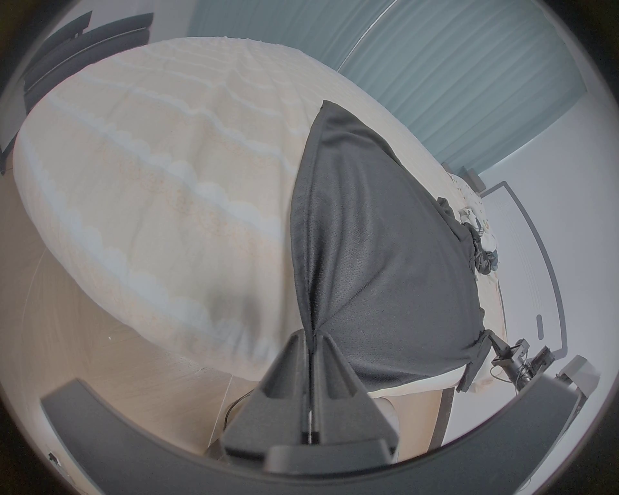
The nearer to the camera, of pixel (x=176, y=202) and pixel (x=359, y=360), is pixel (x=176, y=202).
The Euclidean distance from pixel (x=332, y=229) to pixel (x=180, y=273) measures 12.0 cm.
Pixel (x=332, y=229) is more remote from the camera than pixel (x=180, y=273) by 6.5 cm.
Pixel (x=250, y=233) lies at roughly 11.2 cm from the camera.
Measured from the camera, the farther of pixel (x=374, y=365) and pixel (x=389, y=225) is pixel (x=389, y=225).
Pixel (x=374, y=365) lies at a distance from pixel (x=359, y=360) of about 2.0 cm.
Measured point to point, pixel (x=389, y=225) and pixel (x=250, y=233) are 16.4 cm apart.
